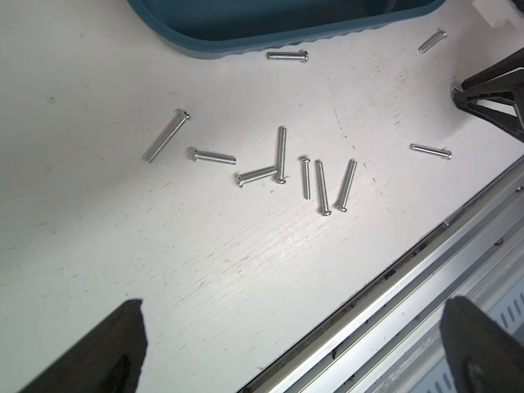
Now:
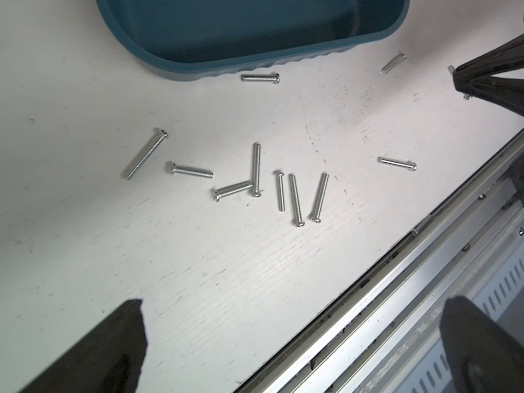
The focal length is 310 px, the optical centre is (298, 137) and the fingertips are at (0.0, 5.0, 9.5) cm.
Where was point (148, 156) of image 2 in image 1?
[170, 138]
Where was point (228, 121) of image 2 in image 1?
[253, 102]
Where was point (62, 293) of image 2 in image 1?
[86, 275]
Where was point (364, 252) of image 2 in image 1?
[391, 242]
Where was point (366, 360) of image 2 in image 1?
[389, 352]
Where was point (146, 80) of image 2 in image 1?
[168, 57]
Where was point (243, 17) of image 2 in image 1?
out of view
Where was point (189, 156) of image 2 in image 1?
[212, 139]
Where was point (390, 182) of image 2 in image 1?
[422, 171]
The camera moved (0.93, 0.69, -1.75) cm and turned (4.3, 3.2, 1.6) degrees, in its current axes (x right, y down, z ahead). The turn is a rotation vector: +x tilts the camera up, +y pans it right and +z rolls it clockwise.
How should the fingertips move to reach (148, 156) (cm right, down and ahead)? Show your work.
Match in image 1: (170, 138)
Lens distortion: small, but non-square pixels can throw off triangulation
Depth ≈ 23.8 cm
Right of the camera = (x − centre x) × depth ÷ focal length = (148 − 298) × 23.8 ÷ 310 = -11.5 cm
Down from the camera = (y − centre y) × depth ÷ focal length = (156 − 137) × 23.8 ÷ 310 = 1.5 cm
From the fingertips = (right, down, depth) − fingertips = (-11.5, 1.5, 23.8) − (0.0, 5.0, 9.5) = (-11.5, -3.5, 14.3) cm
Is that point where the fingertips would close? no
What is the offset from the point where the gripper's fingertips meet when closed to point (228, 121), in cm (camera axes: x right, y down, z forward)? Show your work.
Match in image 1: (253, 102)
Lens distortion: small
With the camera's turn undone = (253, 102) rotated by (-4.3, -3.2, -1.6) degrees = (235, 127)
Parallax in x = 235 − 228 = 7 px, too small to triangulate
Depth ≈ 26.8 cm
Right of the camera = (x − centre x) × depth ÷ focal length = (228 − 298) × 26.8 ÷ 310 = -6.1 cm
Down from the camera = (y − centre y) × depth ÷ focal length = (121 − 137) × 26.8 ÷ 310 = -1.4 cm
From the fingertips = (right, down, depth) − fingertips = (-6.1, -1.4, 26.8) − (0.0, 5.0, 9.5) = (-6.1, -6.4, 17.3) cm
Is that point where the fingertips would close? no
